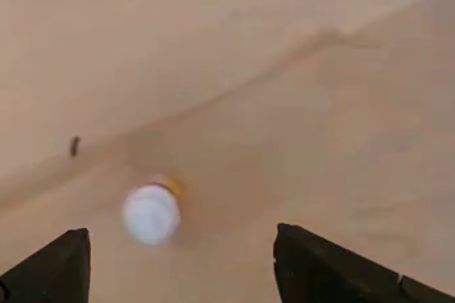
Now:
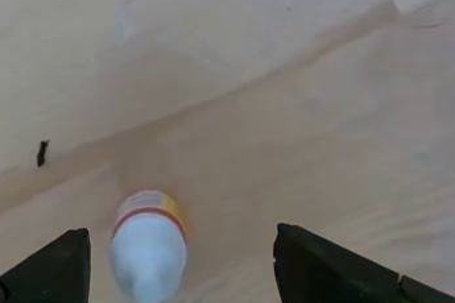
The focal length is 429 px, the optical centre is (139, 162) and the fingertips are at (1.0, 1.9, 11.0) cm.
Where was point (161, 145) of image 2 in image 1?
[165, 139]
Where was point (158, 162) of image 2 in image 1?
[164, 152]
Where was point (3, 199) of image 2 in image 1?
[45, 181]
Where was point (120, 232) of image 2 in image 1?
[133, 205]
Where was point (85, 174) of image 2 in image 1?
[107, 162]
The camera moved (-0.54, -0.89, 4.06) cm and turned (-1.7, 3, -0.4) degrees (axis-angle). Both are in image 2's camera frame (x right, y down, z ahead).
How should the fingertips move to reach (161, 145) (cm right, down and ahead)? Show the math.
Same point in image 1: (165, 139)
Lens distortion: small
Corrected for the turn = (165, 139) rotated by (1.7, -3, 0.4) degrees = (143, 126)
Shift in y = 126 − 145 = -19 px
Pixels from centre = 126 − 162 = -36 px
Depth = (focal length × move down − pixels from centre × move ahead) ÷ shift = (429 × (-0.89) − (-36) × 4.06) ÷ (-19) = (-381.81 − (-146.16)) ÷ (-19) = -235.65 ÷ (-19) = 12.4 cm
Right of the camera = (x − centre x) × depth ÷ focal length = (161 − 139) × 12.4 ÷ 429 = 0.6 cm
Down from the camera = (y − centre y) × depth ÷ focal length = (145 − 162) × 12.4 ÷ 429 = -0.5 cm
Offset = (right, down, depth) − fingertips = (0.6, -0.5, 12.4) − (1.0, 1.9, 11.0) = (-0.4, -2.4, 1.4) cm
Would closing now pinch that exact spot? no
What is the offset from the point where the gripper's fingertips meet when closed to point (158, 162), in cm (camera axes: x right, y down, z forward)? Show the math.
Same point in image 1: (164, 152)
Lens distortion: small
Corrected for the turn = (164, 152) rotated by (1.7, -3, 0.4) degrees = (142, 139)
Shift in y = 139 − 162 = -23 px
Pixels from centre = 139 − 162 = -23 px
Depth = (focal length × move down − pixels from centre × move ahead) ÷ shift = (429 × (-0.89) − (-23) × 4.06) ÷ (-23) = (-381.81 − (-93.38)) ÷ (-23) = -288.43 ÷ (-23) = 12.5 cm
Right of the camera = (x − centre x) × depth ÷ focal length = (158 − 139) × 12.5 ÷ 429 = 0.6 cm
Down from the camera = (y − centre y) × depth ÷ focal length = (162 − 162) × 12.5 ÷ 429 = 0.0 cm
Offset = (right, down, depth) − fingertips = (0.6, 0.0, 12.5) − (1.0, 1.9, 11.0) = (-0.4, -1.9, 1.5) cm
Would closing now pinch that exact spot? no
